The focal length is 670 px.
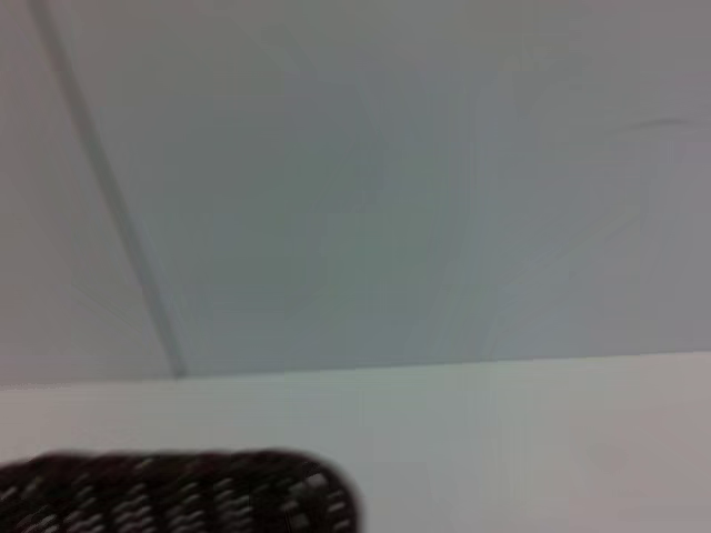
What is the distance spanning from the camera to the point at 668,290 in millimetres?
479

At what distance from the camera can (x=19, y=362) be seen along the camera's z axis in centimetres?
56.2

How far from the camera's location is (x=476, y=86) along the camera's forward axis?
1.316 feet

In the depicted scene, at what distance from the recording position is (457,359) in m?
0.537

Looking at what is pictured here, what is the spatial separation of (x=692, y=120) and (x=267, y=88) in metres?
0.252

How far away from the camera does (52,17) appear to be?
1.292 feet

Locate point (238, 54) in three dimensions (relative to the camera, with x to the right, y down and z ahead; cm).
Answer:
(-7.4, -12.6, 40.0)

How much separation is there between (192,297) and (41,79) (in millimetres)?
180

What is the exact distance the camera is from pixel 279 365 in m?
0.552

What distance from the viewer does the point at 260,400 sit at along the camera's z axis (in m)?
0.536

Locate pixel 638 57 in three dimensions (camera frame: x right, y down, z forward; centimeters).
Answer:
(15.5, -11.9, 38.2)

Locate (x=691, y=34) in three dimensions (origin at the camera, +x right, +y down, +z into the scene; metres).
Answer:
(0.180, -0.128, 0.371)

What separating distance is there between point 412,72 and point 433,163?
0.200ft

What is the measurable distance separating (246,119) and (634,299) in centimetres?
29.9

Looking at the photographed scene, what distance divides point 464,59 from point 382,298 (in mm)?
186

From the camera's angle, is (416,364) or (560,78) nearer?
(560,78)

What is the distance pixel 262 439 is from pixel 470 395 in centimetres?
16.0

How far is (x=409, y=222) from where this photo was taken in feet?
1.509

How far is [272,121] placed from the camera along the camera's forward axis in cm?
42.2
